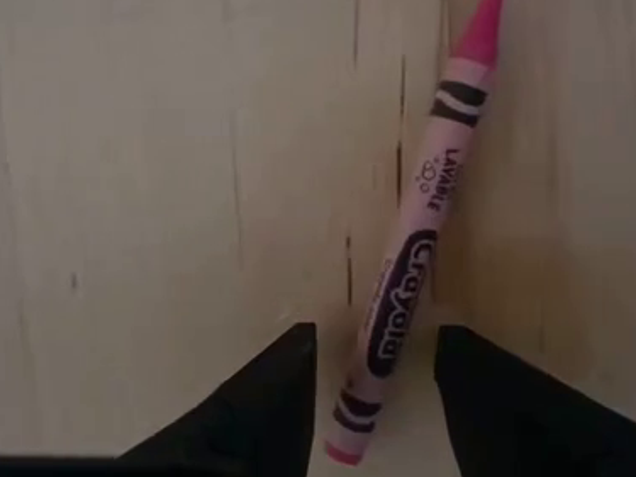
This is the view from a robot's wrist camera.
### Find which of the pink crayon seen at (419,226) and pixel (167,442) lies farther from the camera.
the pink crayon seen at (419,226)

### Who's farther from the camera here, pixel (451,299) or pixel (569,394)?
pixel (451,299)

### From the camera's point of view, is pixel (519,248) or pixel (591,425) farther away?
pixel (519,248)

